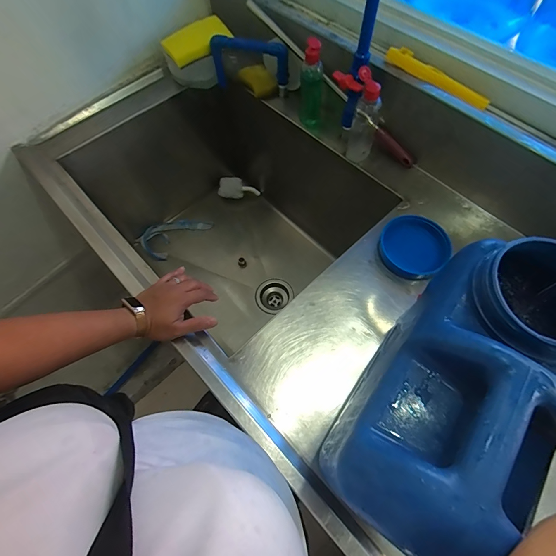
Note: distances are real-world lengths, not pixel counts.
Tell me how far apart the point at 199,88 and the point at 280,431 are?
0.815 m

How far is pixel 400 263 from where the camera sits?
0.599m

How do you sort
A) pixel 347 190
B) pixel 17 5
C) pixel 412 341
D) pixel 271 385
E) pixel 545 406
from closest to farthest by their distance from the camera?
1. pixel 545 406
2. pixel 412 341
3. pixel 271 385
4. pixel 17 5
5. pixel 347 190

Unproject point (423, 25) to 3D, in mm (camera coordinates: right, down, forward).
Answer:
(276, -480, 622)

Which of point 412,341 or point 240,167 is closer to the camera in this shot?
point 412,341

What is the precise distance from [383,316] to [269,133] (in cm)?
73.5

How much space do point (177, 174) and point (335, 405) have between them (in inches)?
31.51

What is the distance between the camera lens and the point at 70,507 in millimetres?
195

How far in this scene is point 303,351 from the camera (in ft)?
1.760

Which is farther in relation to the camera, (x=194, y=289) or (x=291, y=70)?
(x=291, y=70)

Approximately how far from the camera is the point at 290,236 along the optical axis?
1.198 metres

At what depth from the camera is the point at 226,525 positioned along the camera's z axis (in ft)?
0.669

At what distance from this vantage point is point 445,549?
0.215m

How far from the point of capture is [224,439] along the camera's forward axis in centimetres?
38.0

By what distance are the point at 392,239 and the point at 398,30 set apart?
41.1 cm

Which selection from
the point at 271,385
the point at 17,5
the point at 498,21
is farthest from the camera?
the point at 498,21

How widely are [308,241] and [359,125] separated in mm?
599

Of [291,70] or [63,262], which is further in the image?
[63,262]

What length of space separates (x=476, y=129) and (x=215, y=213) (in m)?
0.792

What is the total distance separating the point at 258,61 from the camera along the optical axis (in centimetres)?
81.9

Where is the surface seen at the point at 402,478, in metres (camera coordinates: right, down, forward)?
(0.093, 0.150, 0.244)

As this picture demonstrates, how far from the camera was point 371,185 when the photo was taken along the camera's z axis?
1087 millimetres

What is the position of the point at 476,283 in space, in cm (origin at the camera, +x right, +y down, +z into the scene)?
(19.7, 0.6, 32.4)
